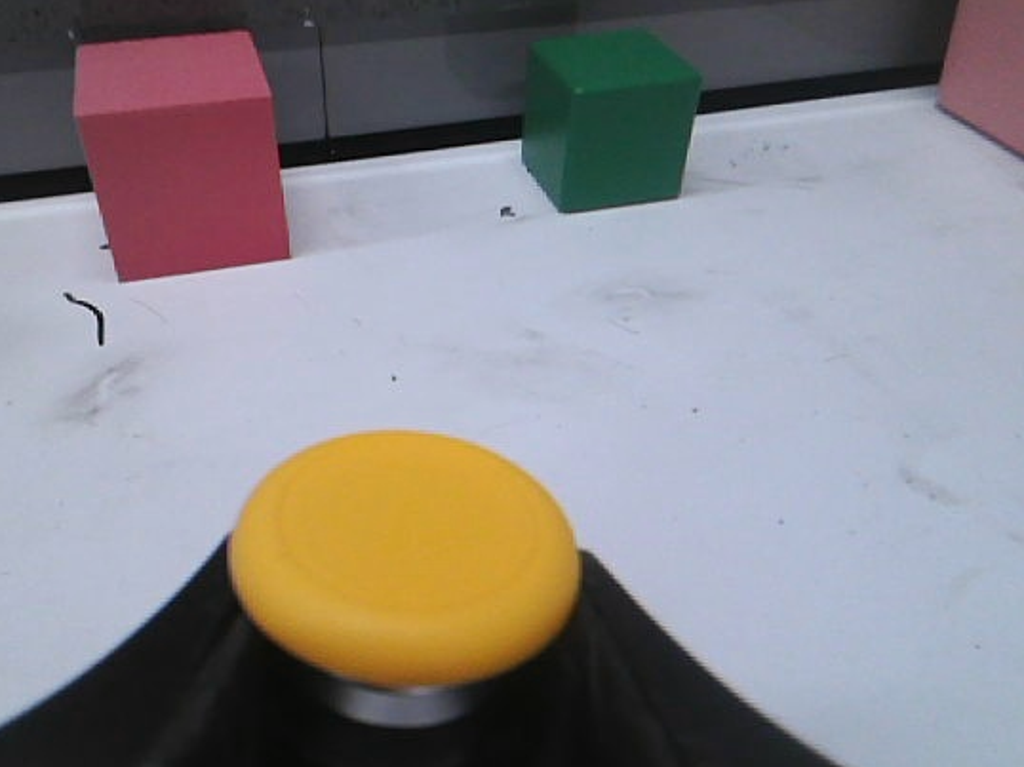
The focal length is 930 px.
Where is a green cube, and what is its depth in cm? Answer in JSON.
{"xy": [611, 105], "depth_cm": 32.8}
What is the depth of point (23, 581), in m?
0.222
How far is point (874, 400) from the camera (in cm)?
27.0
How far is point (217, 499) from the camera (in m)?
0.241
